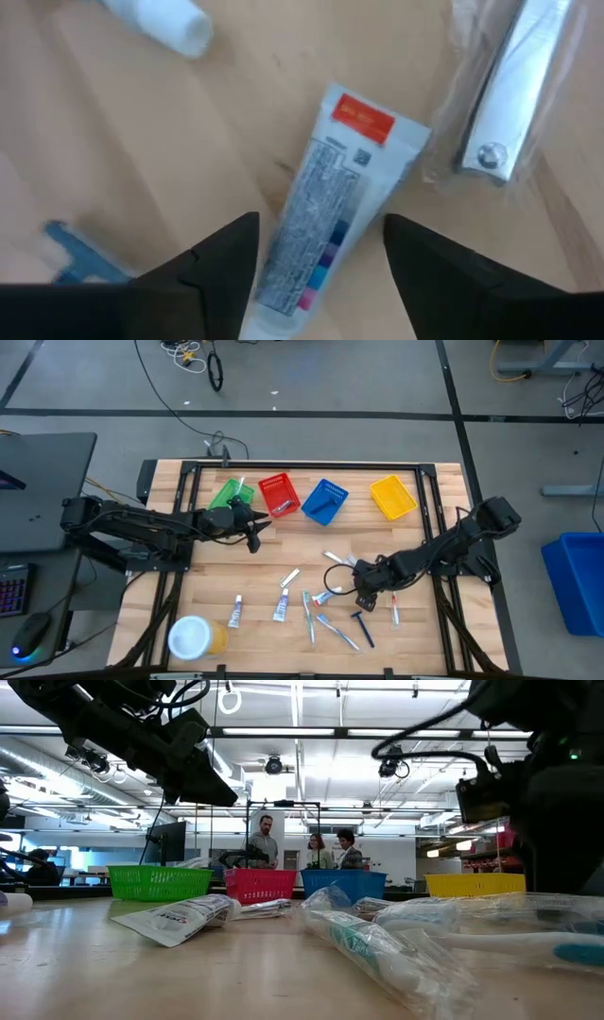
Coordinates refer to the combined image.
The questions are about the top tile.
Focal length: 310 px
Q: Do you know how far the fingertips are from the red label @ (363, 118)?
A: Approximately 39 millimetres.
